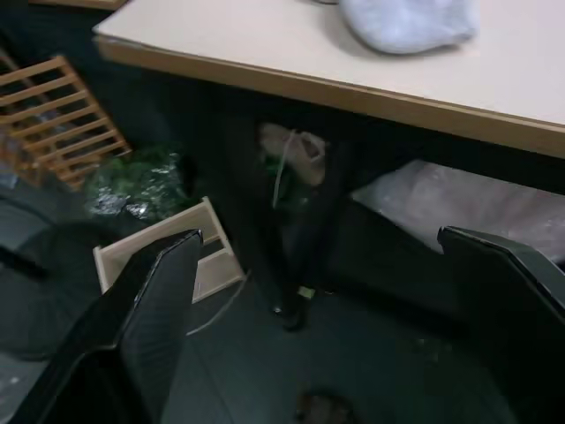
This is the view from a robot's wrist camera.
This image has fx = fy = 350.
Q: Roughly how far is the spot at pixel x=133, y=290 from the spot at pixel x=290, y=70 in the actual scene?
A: 19.6 cm
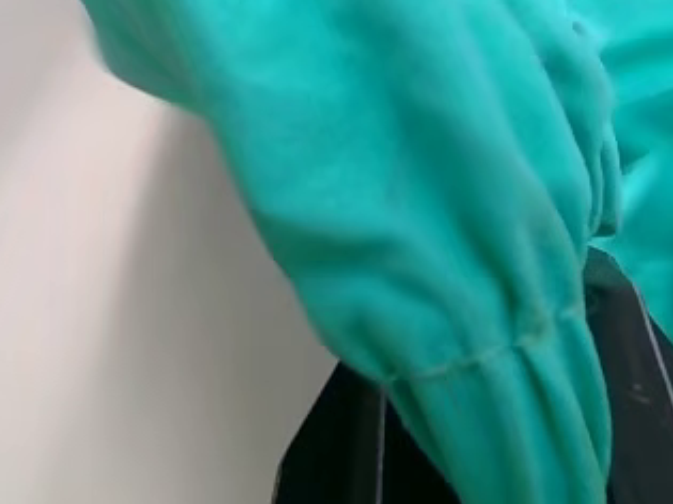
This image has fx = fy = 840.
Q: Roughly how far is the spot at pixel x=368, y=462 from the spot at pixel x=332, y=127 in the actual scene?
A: 2.4 cm
